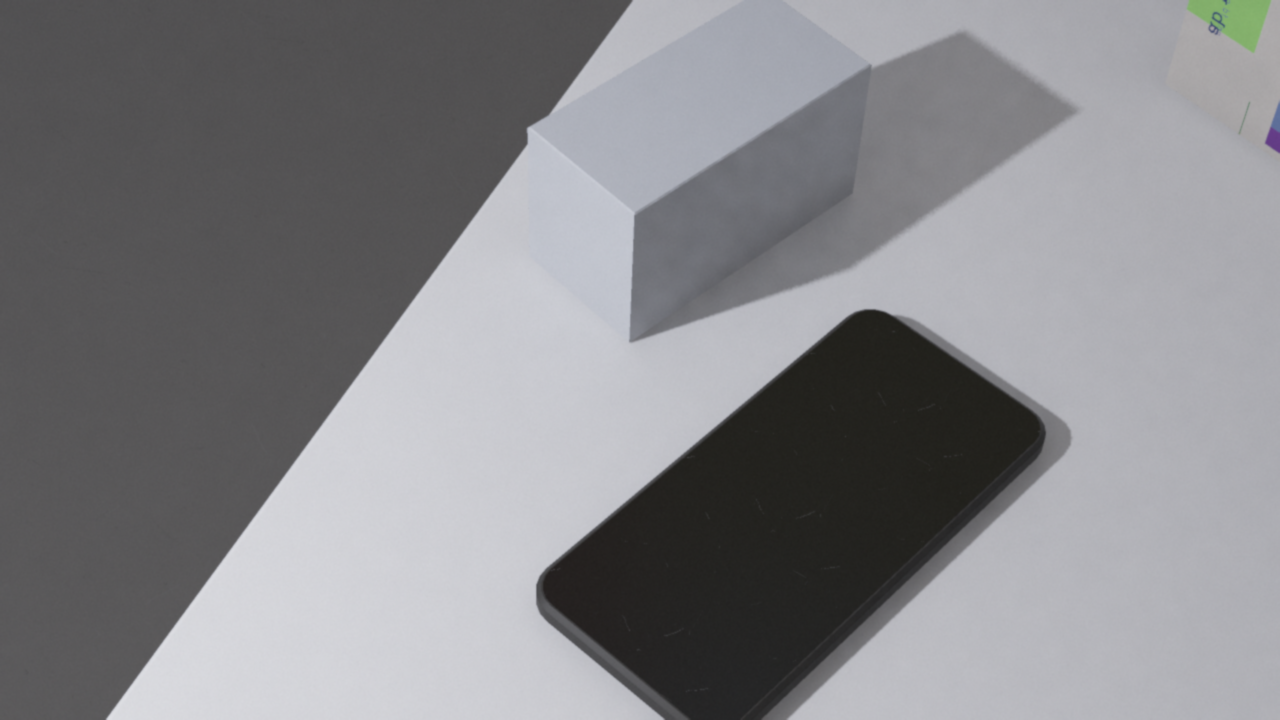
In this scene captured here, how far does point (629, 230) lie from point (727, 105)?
0.055 metres

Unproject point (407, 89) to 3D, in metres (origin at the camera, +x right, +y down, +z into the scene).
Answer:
(-0.195, -0.227, 1.842)

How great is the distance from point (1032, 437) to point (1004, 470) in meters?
0.016

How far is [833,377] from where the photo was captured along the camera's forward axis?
0.672m

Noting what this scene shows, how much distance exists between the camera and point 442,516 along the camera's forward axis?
644mm

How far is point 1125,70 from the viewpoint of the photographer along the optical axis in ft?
2.552

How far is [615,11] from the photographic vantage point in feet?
6.276

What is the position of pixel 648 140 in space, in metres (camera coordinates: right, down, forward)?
(0.003, -0.067, 0.664)

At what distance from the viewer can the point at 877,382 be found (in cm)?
67.1

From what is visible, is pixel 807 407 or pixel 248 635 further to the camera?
pixel 807 407

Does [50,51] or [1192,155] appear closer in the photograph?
[1192,155]

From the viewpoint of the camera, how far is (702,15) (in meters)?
0.790

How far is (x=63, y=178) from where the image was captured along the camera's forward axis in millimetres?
1763

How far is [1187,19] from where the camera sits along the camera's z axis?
74.9 cm

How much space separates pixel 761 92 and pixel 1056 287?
118mm

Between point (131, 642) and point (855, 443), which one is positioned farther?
point (131, 642)

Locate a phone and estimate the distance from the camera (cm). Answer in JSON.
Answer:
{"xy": [789, 522], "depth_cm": 63.6}

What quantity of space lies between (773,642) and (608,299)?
131 millimetres
